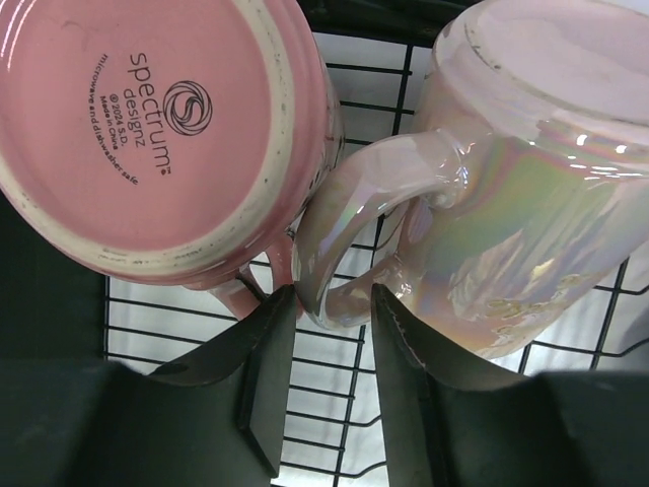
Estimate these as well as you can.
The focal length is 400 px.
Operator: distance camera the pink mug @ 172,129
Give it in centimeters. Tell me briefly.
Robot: About 9.1 cm.
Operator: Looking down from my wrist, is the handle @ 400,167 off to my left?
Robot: No
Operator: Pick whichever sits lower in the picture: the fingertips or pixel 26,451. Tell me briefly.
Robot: In the picture, pixel 26,451 appears lower than the fingertips.
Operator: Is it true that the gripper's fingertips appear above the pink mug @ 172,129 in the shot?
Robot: No.
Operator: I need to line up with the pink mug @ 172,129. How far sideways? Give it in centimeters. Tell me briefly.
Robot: Something like 3.7 cm to the left.
